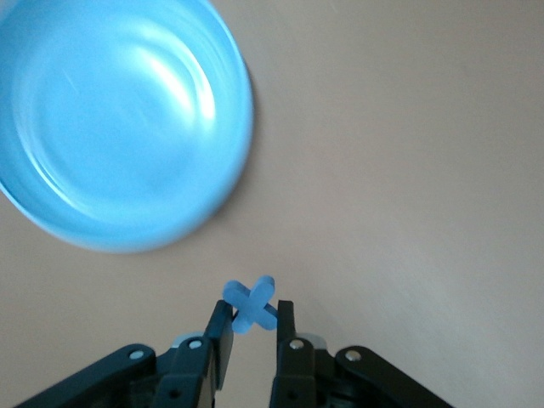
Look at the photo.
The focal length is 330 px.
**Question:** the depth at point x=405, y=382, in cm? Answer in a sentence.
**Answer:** That's 9.6 cm.

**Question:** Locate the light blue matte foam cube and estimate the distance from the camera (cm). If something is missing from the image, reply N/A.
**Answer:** N/A

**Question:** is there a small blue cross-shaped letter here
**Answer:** Yes.

